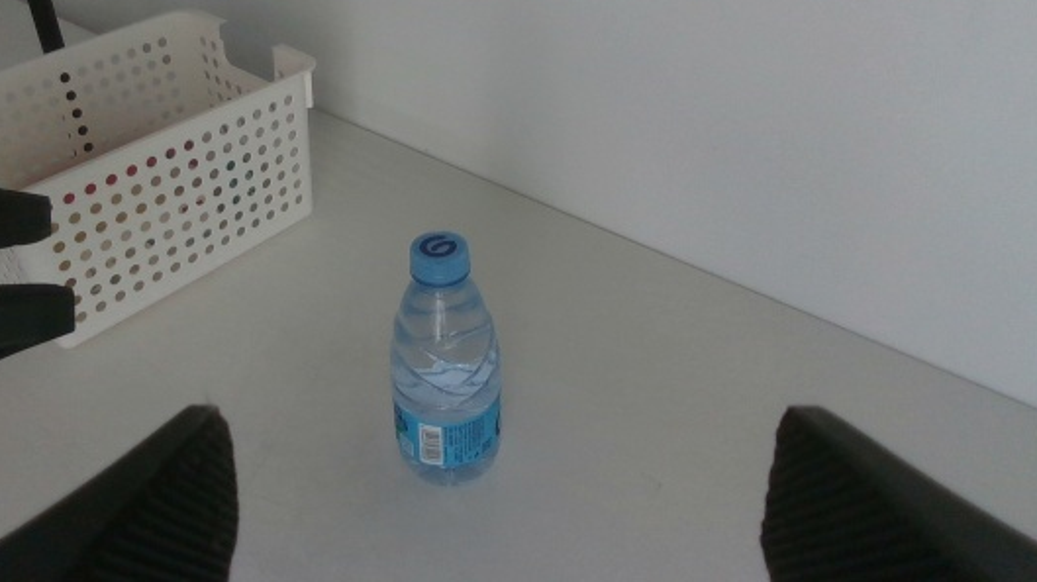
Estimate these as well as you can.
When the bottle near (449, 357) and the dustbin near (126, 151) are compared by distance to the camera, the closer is the bottle.
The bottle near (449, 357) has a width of 60 millimetres.
